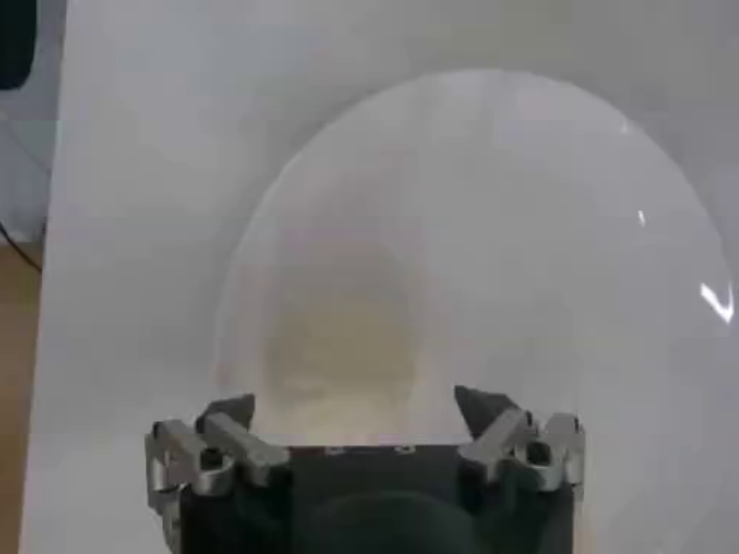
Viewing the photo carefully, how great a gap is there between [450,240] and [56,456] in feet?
0.779

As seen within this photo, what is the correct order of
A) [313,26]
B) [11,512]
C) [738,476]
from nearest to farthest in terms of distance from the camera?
[313,26] < [738,476] < [11,512]

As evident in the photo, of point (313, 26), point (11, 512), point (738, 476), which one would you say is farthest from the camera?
point (11, 512)

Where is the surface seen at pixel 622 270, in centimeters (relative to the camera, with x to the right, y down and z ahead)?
(15.3, -0.4, 30.9)

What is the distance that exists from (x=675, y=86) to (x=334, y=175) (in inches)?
9.47

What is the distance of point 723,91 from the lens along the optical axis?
1.121ft

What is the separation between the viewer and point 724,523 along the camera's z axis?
1.091ft

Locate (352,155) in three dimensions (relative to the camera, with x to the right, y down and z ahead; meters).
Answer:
(-0.009, -0.063, 0.257)

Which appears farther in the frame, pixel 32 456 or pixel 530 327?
pixel 530 327

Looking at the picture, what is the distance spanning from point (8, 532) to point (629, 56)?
50.71 inches

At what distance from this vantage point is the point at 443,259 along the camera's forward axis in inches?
11.14

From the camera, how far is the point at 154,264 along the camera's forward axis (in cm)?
24.8

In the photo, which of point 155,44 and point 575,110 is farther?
point 575,110

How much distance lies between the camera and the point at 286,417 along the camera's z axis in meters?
0.254

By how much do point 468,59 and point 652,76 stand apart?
0.418 feet

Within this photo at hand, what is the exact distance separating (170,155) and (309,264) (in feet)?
0.304

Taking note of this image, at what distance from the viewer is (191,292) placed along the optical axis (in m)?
0.252

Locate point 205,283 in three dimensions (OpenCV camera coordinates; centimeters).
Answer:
(-8.7, 0.4, 25.4)

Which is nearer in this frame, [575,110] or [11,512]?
[575,110]

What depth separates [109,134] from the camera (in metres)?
0.244

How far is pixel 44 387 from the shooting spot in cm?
23.4

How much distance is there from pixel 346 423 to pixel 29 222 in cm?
67.7

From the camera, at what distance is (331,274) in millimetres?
263
